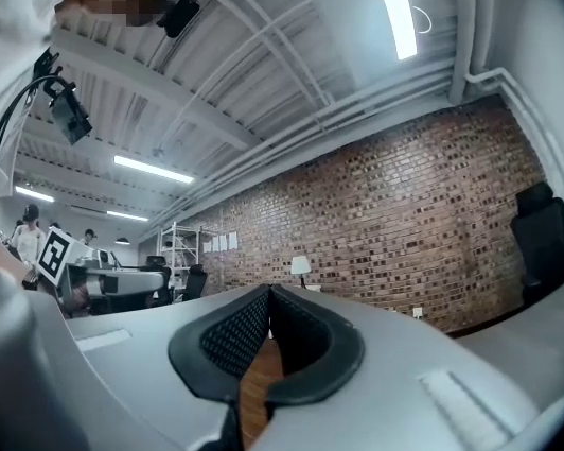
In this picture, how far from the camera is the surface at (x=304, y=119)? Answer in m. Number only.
1.568
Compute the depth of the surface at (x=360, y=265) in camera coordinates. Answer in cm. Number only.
161.5
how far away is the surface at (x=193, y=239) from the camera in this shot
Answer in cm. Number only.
353.8
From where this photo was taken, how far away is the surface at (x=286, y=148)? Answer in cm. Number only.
202.0
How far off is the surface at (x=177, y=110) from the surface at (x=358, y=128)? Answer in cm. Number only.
219.8
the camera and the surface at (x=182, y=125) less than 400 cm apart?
yes
